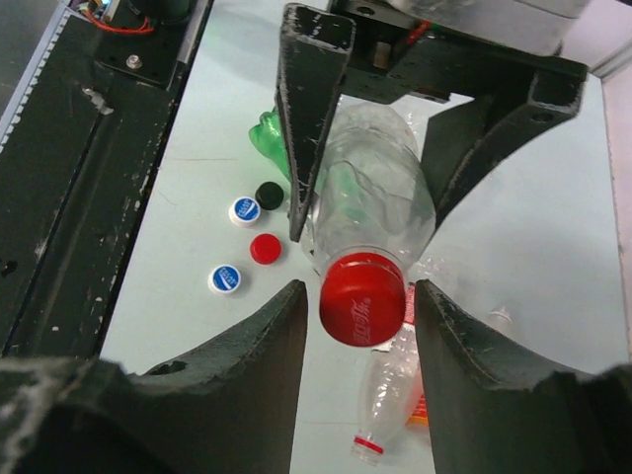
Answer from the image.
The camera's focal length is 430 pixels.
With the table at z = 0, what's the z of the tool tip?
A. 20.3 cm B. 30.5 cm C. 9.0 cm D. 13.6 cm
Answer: B.
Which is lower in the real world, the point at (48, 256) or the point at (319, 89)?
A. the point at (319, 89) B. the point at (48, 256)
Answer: B.
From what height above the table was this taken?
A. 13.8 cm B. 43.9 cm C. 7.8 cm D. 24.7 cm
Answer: B.
